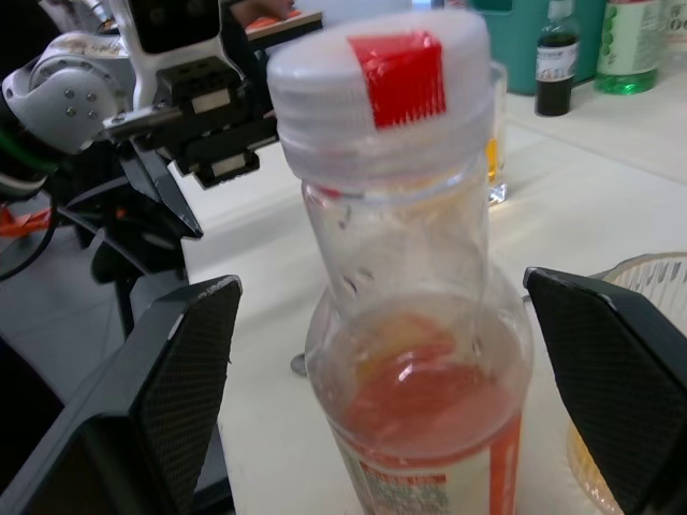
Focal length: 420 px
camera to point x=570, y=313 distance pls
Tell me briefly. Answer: Maybe 8.3 cm.
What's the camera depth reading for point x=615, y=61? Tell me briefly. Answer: I'd estimate 47.1 cm.
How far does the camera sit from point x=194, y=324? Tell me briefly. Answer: Somewhere near 7.4 cm.
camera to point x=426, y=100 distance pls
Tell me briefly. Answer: Roughly 6.3 cm from the viewpoint.
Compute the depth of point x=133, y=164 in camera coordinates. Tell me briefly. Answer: Approximately 20.3 cm.
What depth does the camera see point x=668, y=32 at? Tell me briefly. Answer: 45.8 cm or so.
